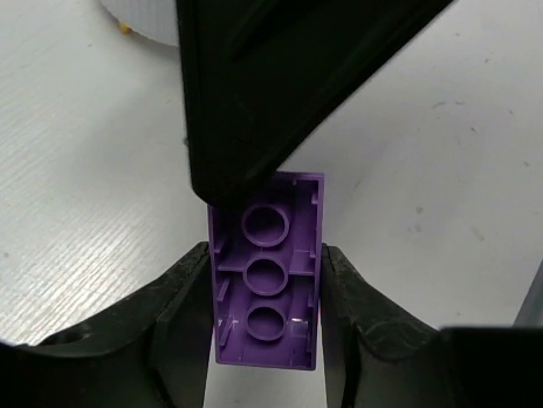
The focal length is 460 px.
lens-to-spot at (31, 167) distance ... 11in
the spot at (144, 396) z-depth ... 3in
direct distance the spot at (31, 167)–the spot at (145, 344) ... 10in
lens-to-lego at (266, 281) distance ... 5in
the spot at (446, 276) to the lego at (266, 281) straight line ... 9in
